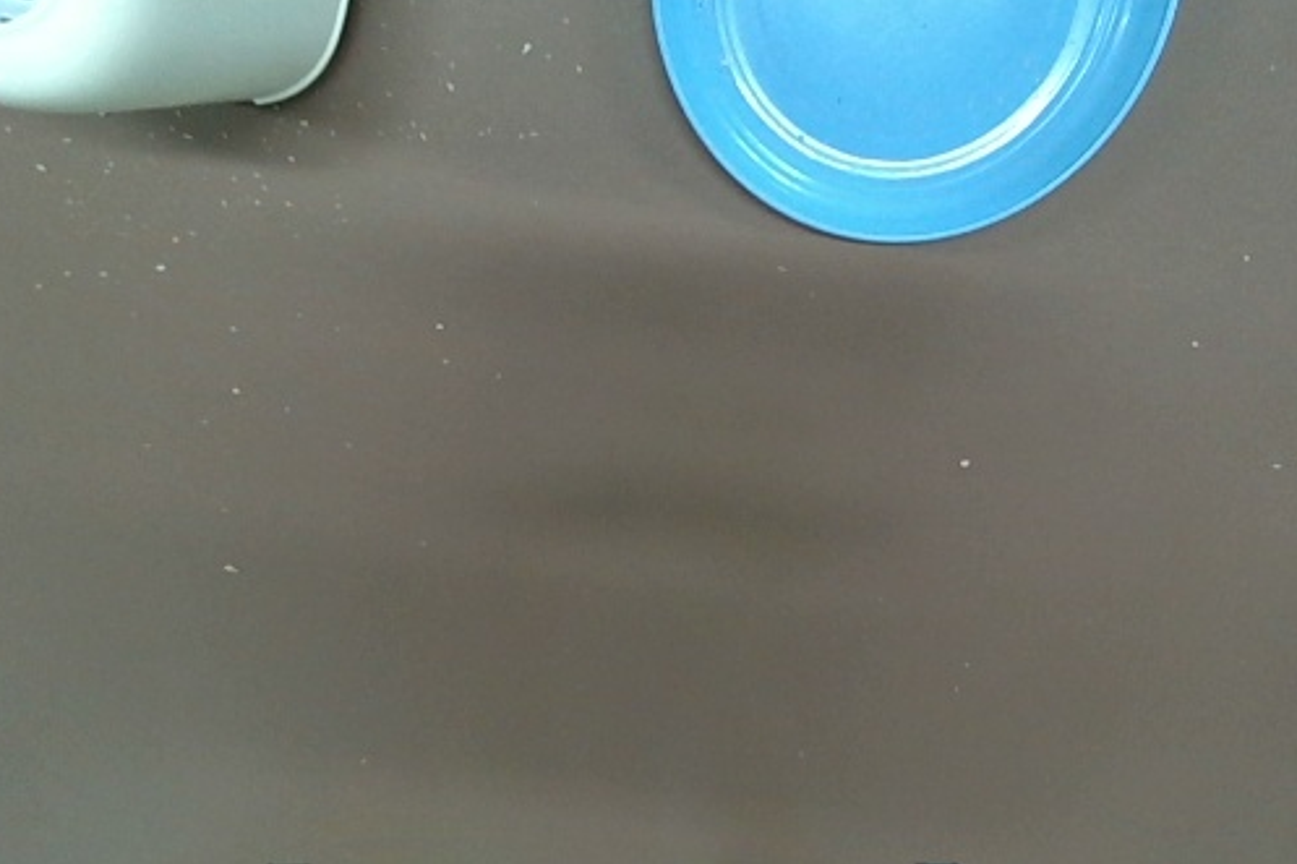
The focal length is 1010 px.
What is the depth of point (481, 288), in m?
0.460
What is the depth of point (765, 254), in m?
0.448
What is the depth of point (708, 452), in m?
0.489
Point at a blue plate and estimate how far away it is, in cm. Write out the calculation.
Location: (901, 48)
Endpoints: (664, 54), (1157, 54)
Size in the image = 1157 - 664 = 493 px
Physical size ≈ 18.9 cm
Distance from the camera = focal length · physical size / size in the image = 1010 · 18.9 / 493 = 38.7 cm
